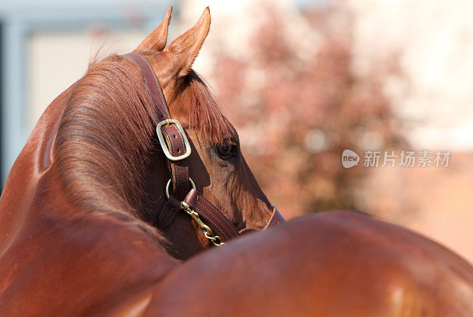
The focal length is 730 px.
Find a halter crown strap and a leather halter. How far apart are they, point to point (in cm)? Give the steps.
Halter crown strap: pixel (167, 129), depth ≈ 158.1 cm
Leather halter: pixel (181, 170), depth ≈ 159.0 cm
Gap across the image ≈ 9.2 cm
Depth gap = 159.0 - 158.1 = 0.9 cm
Total distance = sqrt(gap across the image^2 + depth gap^2) = sqrt(9.2^2 + 0.9^2) = 9.2 cm
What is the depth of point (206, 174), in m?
1.67
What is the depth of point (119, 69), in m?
1.58
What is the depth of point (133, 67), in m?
1.63
